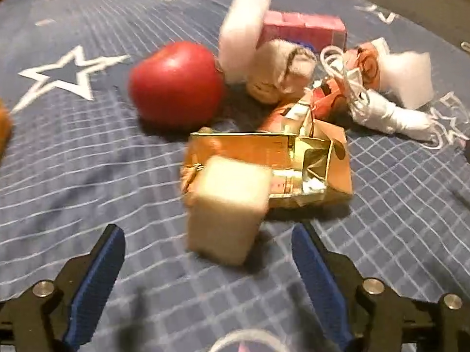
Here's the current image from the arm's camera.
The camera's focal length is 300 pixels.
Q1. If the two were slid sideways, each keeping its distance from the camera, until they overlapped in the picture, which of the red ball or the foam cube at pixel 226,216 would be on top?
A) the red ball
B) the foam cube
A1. B

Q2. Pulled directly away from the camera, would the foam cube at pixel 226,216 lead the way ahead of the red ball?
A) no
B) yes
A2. A

